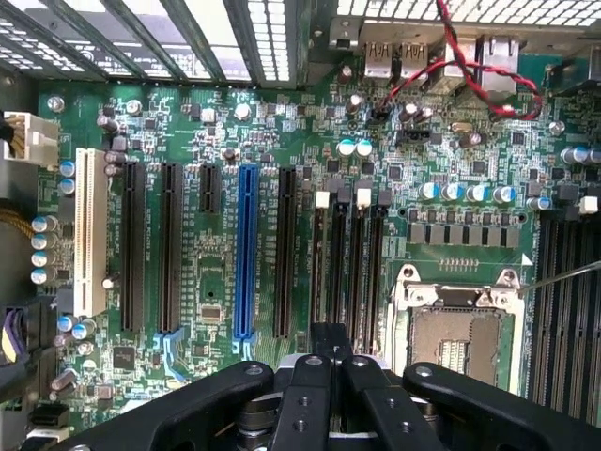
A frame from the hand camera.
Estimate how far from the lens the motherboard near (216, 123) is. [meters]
0.198 m.
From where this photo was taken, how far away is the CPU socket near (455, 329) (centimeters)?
20.2 cm.
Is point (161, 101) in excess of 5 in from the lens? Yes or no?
Yes.
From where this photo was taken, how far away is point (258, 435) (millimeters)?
99 mm.
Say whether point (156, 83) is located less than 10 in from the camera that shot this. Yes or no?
Yes.
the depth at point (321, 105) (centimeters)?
19.8 cm.
